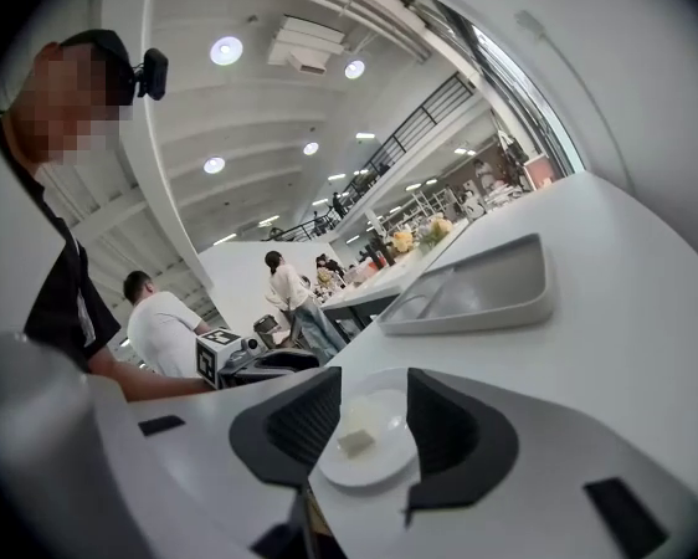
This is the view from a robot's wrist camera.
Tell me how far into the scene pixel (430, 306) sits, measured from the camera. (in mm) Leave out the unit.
325
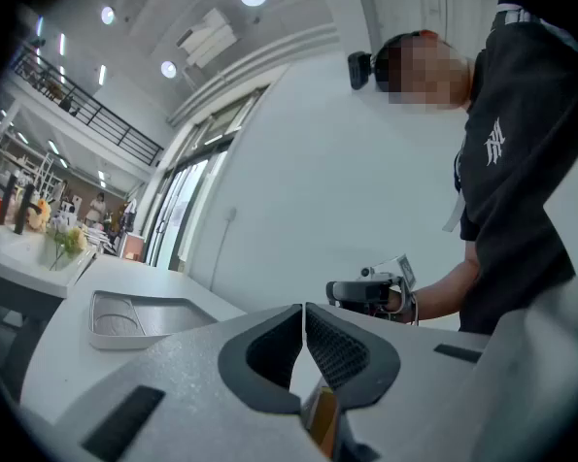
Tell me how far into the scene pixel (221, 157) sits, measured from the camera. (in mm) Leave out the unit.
2056
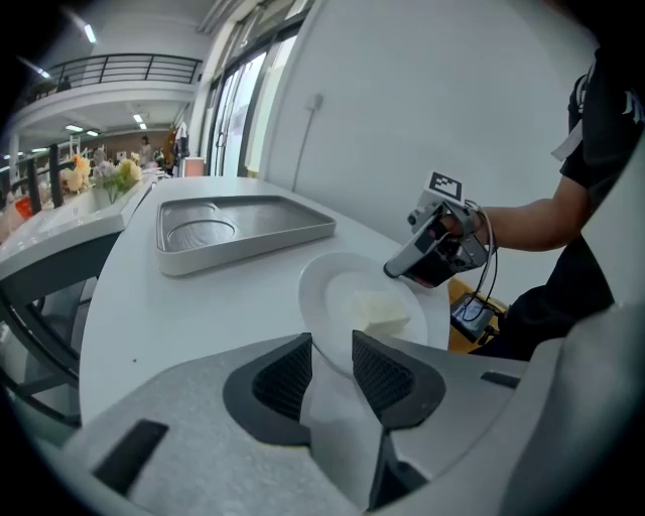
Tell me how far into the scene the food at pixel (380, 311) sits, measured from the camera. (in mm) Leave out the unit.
138
